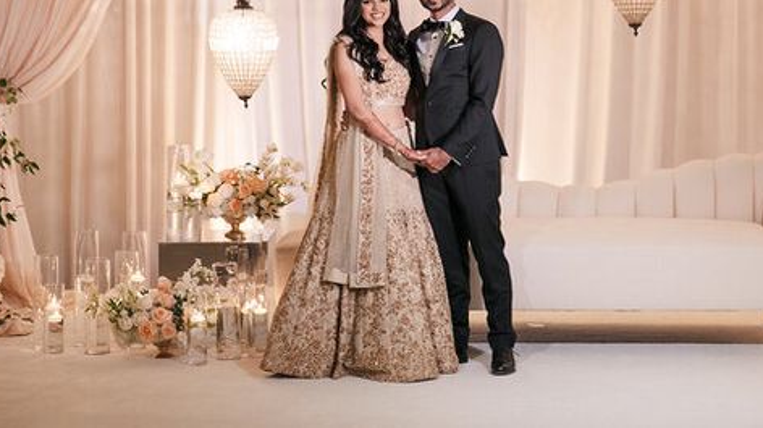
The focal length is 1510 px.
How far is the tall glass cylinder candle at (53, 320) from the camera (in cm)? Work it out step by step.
Edges: (53, 287), (53, 354)
Real size ≈ 26.9 cm
Apparent size = 354 - 287 = 67 px
Depth = focal length * real size / apparent size = 1510 * 26.9 / 67 = 606.3 cm
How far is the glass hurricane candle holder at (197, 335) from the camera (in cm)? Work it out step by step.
Edges: (197, 306), (196, 365)
Real size ≈ 23.2 cm
Apparent size = sqrt((197 - 196)^2 + (365 - 306)^2) = 59 px
Depth = focal length * real size / apparent size = 1510 * 23.2 / 59 = 593.8 cm
